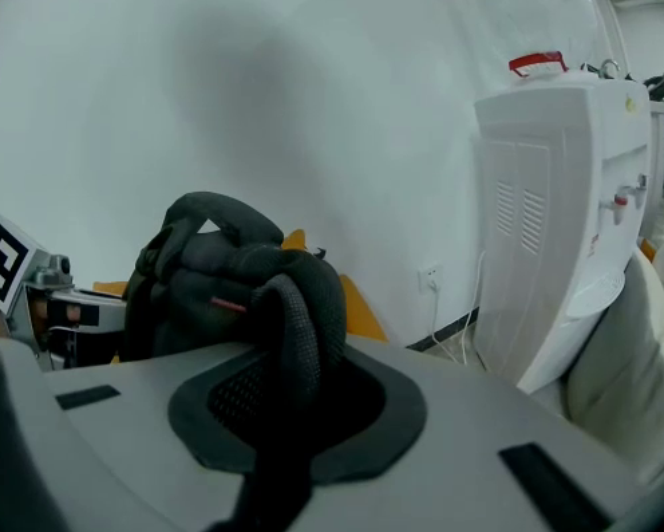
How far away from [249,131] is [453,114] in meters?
0.48

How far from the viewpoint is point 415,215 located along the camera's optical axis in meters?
0.48

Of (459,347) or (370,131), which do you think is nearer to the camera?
(370,131)

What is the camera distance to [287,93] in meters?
0.30

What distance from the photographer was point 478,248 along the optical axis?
0.59 meters

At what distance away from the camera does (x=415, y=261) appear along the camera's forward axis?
0.55 meters

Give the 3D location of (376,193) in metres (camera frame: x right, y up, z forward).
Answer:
(0.104, 0.160, 0.437)

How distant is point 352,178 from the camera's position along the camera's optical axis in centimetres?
41.0

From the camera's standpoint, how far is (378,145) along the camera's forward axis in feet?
1.27

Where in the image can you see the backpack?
(204, 279)

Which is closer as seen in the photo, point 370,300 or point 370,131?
point 370,131

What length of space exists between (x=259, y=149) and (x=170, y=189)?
21.0cm

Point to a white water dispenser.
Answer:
(558, 231)

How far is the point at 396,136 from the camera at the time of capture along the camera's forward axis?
38.6cm

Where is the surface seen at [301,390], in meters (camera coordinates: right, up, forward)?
(-0.012, -0.054, 0.082)

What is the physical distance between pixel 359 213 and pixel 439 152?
0.26 metres

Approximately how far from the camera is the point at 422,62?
31.4 cm

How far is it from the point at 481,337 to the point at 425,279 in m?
0.38

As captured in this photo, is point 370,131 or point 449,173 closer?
point 370,131
